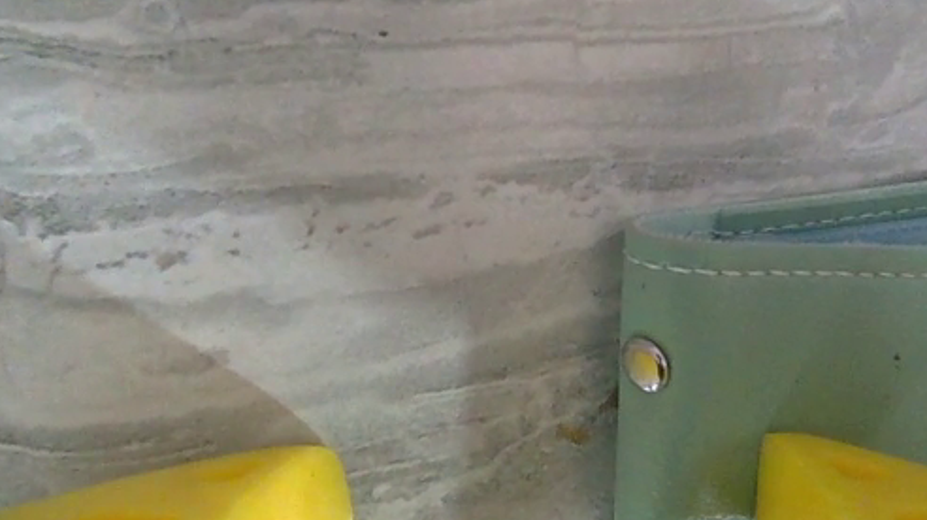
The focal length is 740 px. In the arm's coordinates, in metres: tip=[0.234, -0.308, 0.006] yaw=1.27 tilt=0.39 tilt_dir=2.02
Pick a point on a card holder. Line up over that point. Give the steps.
Card holder: pixel (856, 360)
Spot straight below the gripper: (527, 453)
Error right in the image ≈ 0.037 m
Error up in the image ≈ 0.015 m
Image right, in the arm's axes = (cos(yaw), sin(yaw)) = (cos(1.27), sin(1.27)) = (0.296, 0.955)
Image up, in the arm's axes = (-sin(yaw), cos(yaw)) = (-0.955, 0.296)
Move = error right · image right + error up · image up = 0.037 · (0.296, 0.955) + 0.015 · (-0.955, 0.296) = (-0.003, 0.040) m
New position = tip + move = (0.234, -0.308) + (-0.003, 0.040) = (0.231, -0.268) m
Length of the move = √((-0.003)² + 0.040²) = 0.040 m
Lined up before the move (within 0.02 m)? 0.040 ≥ 0.02, so no
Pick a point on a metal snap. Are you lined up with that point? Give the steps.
Metal snap: pixel (647, 364)
Spot straight below the gripper: (527, 453)
Error right in the image ≈ 0.012 m
Error up in the image ≈ 0.016 m
Image right, in the arm's axes = (cos(yaw), sin(yaw)) = (cos(1.27), sin(1.27)) = (0.296, 0.955)
Image up, in the arm's axes = (-sin(yaw), cos(yaw)) = (-0.955, 0.296)
Move = error right · image right + error up · image up = 0.012 · (0.296, 0.955) + 0.016 · (-0.955, 0.296) = (-0.012, 0.016) m
New position = tip + move = (0.234, -0.308) + (-0.012, 0.016) = (0.222, -0.292) m
Length of the move = √((-0.012)² + 0.016²) = 0.02000 m
Lined up (within 0.02 m)? 0.02000 ≥ 0.02, so no
